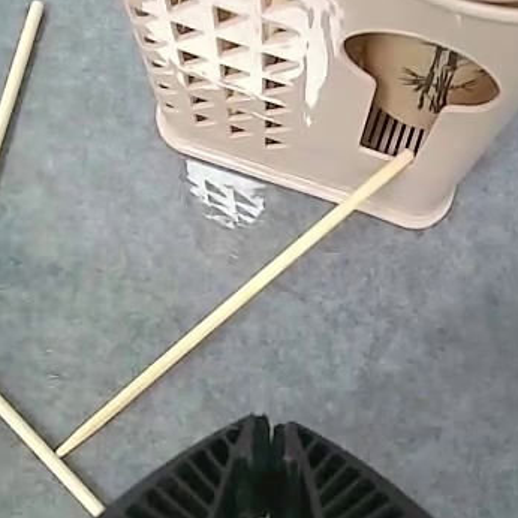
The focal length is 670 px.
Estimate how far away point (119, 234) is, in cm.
30.7
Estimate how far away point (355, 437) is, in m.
0.300
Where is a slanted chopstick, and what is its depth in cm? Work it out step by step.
Position in the image: (237, 306)
Opposite edges: (58, 455), (410, 152)
Size in the image = √((410 - 58)² + (455 - 152)²) = 464 px
Physical size ≈ 19.1 cm
Distance = focal length × physical size / size in the image = 670 × 19.1 / 464 = 27.6 cm
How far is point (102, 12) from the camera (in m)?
0.326
